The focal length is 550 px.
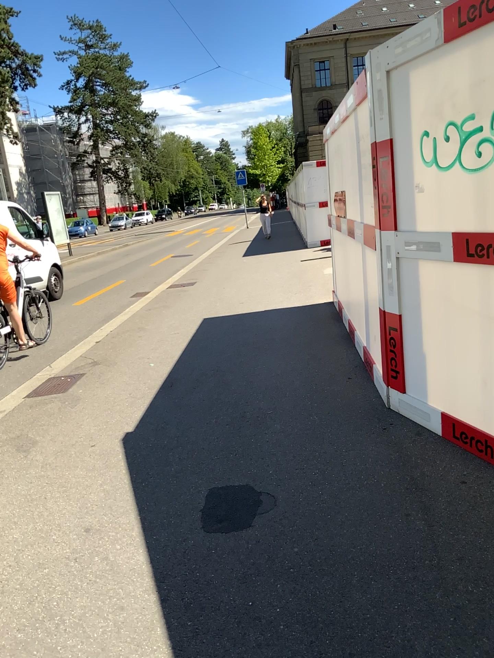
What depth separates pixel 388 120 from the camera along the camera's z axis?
3000 mm

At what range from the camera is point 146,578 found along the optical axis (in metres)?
2.16

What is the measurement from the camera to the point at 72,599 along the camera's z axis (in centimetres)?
210

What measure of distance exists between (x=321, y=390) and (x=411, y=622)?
225 cm

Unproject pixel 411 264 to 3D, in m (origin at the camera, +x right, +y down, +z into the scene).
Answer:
(0.91, -0.35, 3.06)

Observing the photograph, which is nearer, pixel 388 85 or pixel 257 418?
pixel 388 85

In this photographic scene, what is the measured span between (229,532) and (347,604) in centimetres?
66

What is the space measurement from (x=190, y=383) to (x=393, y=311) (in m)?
1.86

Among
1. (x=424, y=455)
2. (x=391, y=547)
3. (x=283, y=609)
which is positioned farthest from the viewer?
(x=424, y=455)

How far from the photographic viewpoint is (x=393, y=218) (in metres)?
3.12

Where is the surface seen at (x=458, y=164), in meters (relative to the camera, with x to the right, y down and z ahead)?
(0.98, -0.76, 2.55)

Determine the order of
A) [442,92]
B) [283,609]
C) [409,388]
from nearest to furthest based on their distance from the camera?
[283,609], [442,92], [409,388]

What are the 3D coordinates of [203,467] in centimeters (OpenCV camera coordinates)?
(-25, 78, 302)

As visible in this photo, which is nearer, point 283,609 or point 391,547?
point 283,609

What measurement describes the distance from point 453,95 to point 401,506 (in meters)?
1.89

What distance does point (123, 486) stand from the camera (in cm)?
295

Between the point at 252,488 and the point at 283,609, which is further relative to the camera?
the point at 252,488

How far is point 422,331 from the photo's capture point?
10.0 feet

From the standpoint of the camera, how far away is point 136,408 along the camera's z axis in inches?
182

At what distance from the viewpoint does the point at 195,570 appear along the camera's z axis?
2.17m

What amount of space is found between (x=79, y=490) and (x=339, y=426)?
5.07ft

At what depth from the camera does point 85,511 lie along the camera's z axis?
2.73 metres

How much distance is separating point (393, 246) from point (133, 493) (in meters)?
2.00
